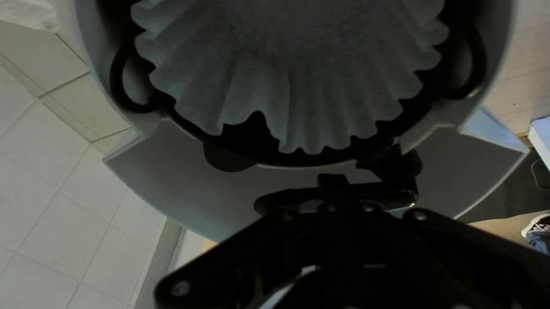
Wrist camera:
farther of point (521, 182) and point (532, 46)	point (521, 182)
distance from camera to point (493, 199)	2.049 m
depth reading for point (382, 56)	0.154 m
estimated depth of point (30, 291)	0.461 m
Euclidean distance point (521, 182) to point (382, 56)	2.281 m
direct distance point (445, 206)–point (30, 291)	0.563 m
